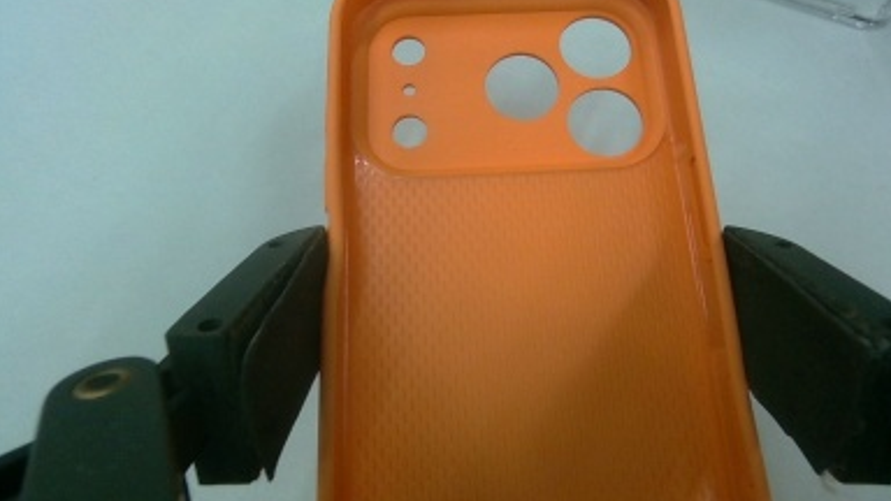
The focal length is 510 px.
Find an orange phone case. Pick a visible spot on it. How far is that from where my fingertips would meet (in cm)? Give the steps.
Where the fingertips would meet: at (517, 258), depth ≈ 11.4 cm
Orange phone case: at (532, 369), depth ≈ 8.8 cm
Ahead = object depth - fingertip depth = 8.8 - 11.4 = -2.6 cm
Right of the fingertips ≈ 0.0 cm
Down from the fingertips ≈ 1.8 cm
Straight-line distance = √(ahead² + right² + down²) = √((-2.6)² + 0.0² + 1.8²) = 3.2 cm
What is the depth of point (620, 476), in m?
0.083
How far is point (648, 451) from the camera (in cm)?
8.4
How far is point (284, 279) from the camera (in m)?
0.075
